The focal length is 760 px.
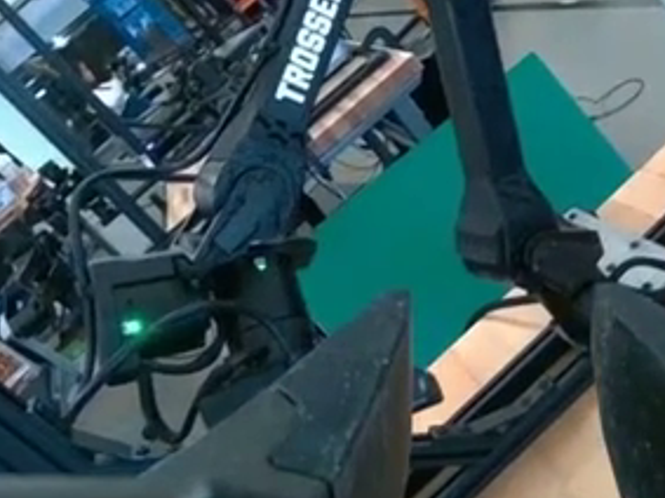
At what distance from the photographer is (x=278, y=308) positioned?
1.588 feet

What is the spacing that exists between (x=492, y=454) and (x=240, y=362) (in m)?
0.252

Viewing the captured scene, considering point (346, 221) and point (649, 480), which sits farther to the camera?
point (346, 221)

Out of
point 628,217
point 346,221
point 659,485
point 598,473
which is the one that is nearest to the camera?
point 659,485

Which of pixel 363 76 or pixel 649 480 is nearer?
pixel 649 480

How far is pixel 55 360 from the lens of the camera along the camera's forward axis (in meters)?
3.300

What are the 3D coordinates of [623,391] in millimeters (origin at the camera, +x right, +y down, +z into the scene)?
(35, 17, 90)

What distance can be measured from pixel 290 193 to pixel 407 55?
1.421 metres

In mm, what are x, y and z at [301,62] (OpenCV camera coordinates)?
(-19, -122, 497)

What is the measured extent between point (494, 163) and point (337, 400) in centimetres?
50.1

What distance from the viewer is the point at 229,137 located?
504 millimetres

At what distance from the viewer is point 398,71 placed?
1.811 meters

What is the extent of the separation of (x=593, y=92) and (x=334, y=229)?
1.618 metres

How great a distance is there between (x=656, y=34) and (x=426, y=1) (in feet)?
9.077

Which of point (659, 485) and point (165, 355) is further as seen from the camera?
point (165, 355)

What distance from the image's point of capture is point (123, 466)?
557 millimetres

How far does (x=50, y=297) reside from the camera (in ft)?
6.037

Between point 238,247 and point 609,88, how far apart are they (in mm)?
2697

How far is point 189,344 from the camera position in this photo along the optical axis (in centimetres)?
48.3

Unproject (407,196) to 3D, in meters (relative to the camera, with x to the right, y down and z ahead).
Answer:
(0.181, -0.126, 1.787)

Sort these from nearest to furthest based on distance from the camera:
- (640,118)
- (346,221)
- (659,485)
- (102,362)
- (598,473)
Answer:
(659,485) → (102,362) → (598,473) → (346,221) → (640,118)

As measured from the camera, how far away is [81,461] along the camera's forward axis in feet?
1.792

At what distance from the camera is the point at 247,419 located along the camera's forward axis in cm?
6.9
